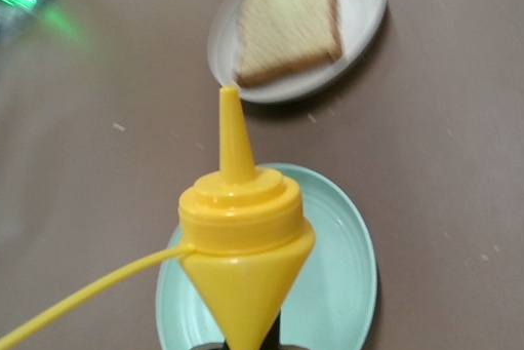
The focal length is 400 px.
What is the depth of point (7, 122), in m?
0.682
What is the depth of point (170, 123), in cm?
47.4
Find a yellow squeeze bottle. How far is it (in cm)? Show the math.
Location: (245, 227)
Opposite edges: (189, 276), (311, 232)
Span in the image = √((311 − 189)² + (276 − 232)²) = 130 px
True span ≈ 3.7 cm
Depth = focal length × true span / span in the image = 400 × 3.7 / 130 = 11.4 cm
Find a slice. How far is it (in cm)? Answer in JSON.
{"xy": [288, 13], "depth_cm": 41.5}
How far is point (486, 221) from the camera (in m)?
0.273
